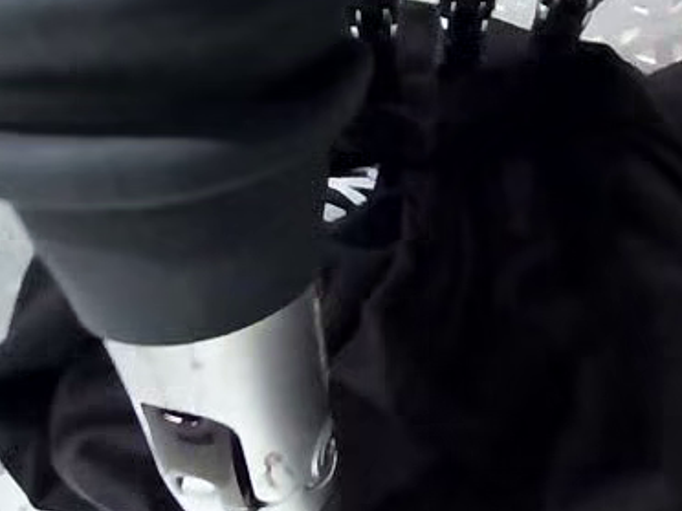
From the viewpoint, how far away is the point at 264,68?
0.048m

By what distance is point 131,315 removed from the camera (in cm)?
6.0

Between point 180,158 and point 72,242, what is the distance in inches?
0.63

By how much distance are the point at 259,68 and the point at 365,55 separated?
0.013m

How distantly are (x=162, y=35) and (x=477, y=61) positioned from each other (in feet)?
0.367

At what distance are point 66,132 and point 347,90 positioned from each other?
0.080 feet

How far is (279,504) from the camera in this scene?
7.7cm

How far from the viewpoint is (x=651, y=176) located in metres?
0.126

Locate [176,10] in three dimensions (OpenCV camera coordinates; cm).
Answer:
(-1.2, -1.8, 4.2)

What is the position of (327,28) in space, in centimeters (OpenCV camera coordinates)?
(-0.1, -2.1, 5.0)

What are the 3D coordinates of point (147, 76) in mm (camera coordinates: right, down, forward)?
(-15, -14, 46)

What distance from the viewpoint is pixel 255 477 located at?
7.3 cm

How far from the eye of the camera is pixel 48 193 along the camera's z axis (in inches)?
1.99

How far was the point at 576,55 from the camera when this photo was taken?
0.136m

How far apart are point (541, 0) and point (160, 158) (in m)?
0.126

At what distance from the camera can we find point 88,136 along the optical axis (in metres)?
0.049

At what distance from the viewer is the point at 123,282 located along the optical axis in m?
0.058
